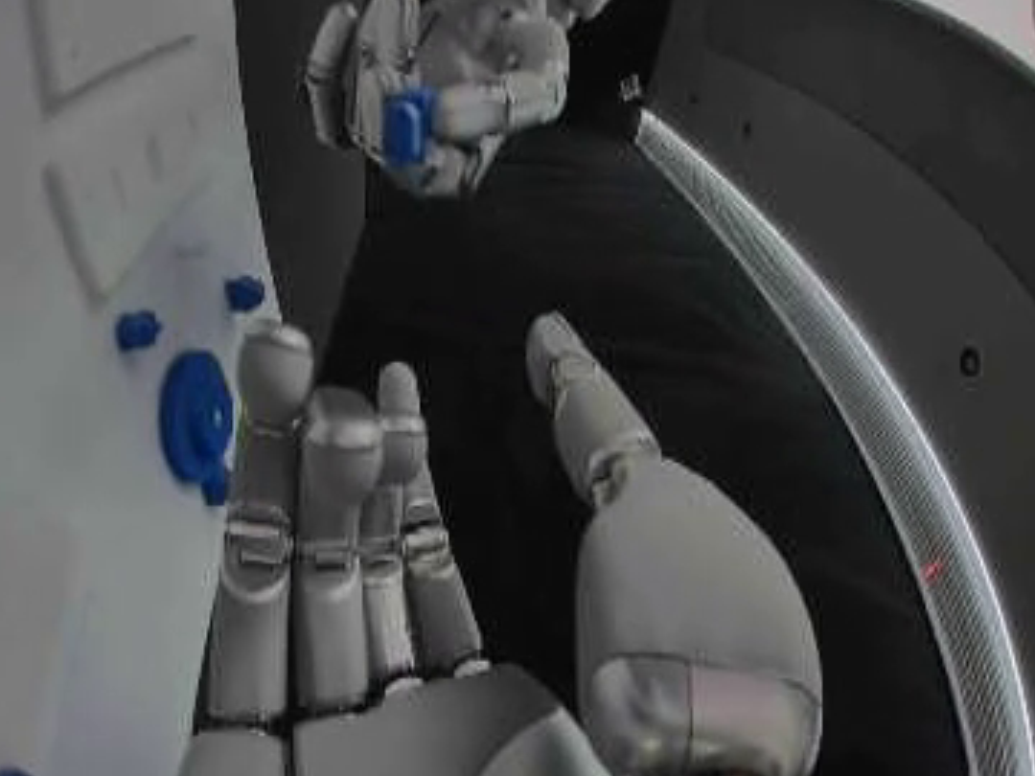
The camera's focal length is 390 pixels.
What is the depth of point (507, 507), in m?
0.78
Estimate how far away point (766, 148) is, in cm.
139.1
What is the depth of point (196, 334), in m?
0.19
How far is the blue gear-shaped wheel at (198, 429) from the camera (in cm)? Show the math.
True size ≈ 5.9 cm
Opposite edges: (198, 352), (198, 484)
Apparent size = 484 - 352 = 132 px
Distance from the camera = focal length × true size / apparent size = 390 × 5.9 / 132 = 17.4 cm
